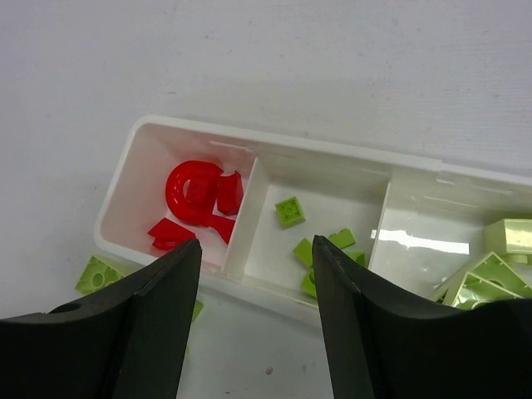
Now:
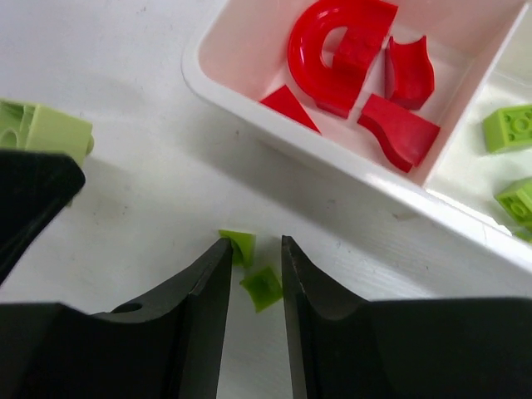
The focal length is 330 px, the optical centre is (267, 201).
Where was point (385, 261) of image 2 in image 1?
[247, 306]
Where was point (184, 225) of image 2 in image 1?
hidden
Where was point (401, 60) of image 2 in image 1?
[224, 188]
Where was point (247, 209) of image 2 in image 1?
hidden
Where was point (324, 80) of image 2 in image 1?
[188, 209]
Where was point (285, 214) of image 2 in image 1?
hidden
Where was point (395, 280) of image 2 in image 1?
[255, 317]
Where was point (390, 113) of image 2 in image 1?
[219, 221]
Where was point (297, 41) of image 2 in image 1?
[168, 192]
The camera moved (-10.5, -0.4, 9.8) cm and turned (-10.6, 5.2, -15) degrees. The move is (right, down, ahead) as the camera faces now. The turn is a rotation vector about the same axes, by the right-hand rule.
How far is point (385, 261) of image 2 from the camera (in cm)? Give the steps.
Same point in image 1: (247, 306)
Lens distortion: small
Corrected for the turn = (247, 306) rotated by (10.6, -5.2, 15) degrees = (200, 231)
Parallax in x = 200 - 385 = -185 px
Pixels from centre = 200 - 267 = -67 px
Depth = (focal length · move right - pixels from centre · move ahead) / parallax = (330 · (-10.5) - (-67) · 9.8) / (-185) = (-3465 - (-656.6)) / (-185) = -2808.4 / (-185) = 15.2 cm
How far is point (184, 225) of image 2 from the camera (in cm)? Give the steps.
Same point in image 1: hidden, so can't triangulate
Estimated depth ≈ 16.5 cm
